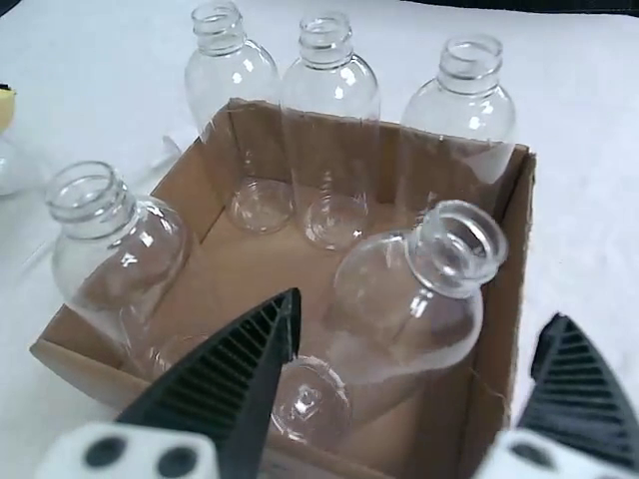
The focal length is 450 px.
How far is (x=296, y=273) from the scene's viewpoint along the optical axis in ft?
0.72

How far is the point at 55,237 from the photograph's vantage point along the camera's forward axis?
24.2 cm

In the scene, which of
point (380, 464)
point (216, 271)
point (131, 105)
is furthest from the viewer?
point (131, 105)

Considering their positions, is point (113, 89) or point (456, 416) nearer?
point (456, 416)

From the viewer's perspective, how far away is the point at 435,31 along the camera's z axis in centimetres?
34.3

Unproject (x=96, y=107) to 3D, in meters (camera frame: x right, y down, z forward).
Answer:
(-0.157, -0.090, 0.306)

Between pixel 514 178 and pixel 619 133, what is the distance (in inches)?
4.64

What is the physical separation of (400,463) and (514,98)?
0.23 m

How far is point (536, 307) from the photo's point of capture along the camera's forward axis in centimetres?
20.7

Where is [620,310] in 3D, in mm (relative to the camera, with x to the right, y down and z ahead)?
(132, 32, 204)

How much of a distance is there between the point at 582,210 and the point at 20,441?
0.28m

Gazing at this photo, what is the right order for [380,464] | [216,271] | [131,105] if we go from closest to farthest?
[380,464] < [216,271] < [131,105]

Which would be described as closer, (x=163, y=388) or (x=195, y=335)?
(x=163, y=388)

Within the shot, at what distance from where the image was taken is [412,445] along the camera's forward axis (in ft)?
0.57

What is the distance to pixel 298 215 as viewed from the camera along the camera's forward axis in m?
0.23

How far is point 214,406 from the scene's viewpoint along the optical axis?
8.8cm

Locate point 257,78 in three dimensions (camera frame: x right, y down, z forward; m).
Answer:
(-0.029, -0.065, 0.181)

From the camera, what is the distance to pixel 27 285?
0.736 feet

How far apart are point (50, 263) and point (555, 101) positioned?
12.20 inches

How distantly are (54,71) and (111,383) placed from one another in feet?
0.93

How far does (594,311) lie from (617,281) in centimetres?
2.2

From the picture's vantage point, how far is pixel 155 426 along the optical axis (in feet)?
0.27

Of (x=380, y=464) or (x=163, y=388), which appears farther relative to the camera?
(x=380, y=464)
